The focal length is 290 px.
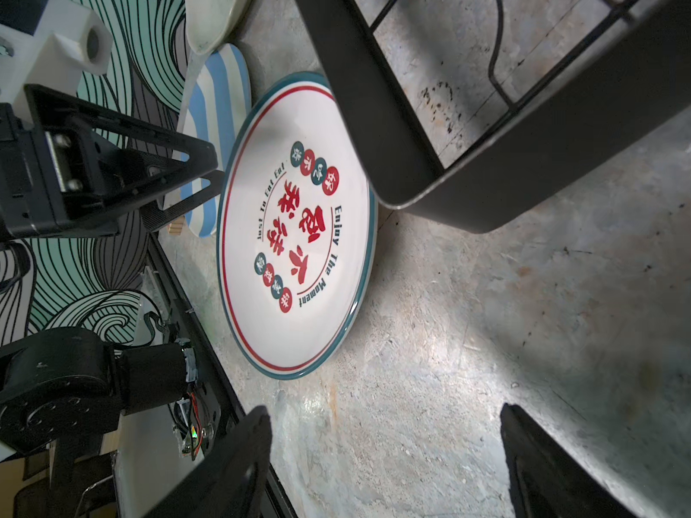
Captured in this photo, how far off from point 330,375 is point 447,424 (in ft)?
0.288

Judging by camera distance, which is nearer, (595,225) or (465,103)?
(595,225)

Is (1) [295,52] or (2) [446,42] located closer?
(2) [446,42]

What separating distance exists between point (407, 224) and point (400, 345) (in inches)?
2.49

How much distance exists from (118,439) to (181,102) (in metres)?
0.681

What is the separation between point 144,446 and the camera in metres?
0.553

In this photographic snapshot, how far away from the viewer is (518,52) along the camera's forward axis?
116 millimetres

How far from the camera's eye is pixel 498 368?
0.120 m

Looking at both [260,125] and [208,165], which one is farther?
[260,125]

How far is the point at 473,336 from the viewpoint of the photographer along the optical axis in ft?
0.424

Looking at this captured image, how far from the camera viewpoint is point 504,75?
0.121 m

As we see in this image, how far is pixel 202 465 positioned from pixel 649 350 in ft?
0.443

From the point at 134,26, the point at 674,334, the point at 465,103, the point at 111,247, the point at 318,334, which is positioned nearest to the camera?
the point at 674,334

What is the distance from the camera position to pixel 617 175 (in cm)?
9.1

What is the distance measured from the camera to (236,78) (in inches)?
12.88

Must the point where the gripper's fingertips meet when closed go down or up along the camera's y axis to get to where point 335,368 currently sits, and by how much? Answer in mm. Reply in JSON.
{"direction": "down", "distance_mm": 20}

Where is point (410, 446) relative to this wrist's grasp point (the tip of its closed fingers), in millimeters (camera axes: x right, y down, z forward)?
(24, 45, 59)

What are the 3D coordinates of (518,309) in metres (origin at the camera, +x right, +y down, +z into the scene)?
(0.074, 0.020, 0.115)

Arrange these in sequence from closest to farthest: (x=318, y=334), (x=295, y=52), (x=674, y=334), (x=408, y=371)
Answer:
(x=674, y=334), (x=408, y=371), (x=318, y=334), (x=295, y=52)

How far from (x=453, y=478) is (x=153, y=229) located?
0.941 feet

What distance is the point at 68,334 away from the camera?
30.8cm

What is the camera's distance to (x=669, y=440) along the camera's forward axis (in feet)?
0.263

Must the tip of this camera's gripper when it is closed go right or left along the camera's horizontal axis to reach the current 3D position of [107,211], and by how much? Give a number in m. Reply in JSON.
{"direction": "left", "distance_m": 0.136}

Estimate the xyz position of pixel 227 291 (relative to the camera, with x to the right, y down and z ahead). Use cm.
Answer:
(-10.3, 2.7, 27.9)

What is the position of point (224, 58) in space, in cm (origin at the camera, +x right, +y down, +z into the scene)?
(-13.2, -21.1, 34.4)

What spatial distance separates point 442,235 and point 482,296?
0.034 m

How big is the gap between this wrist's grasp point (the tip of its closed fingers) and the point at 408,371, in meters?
0.066
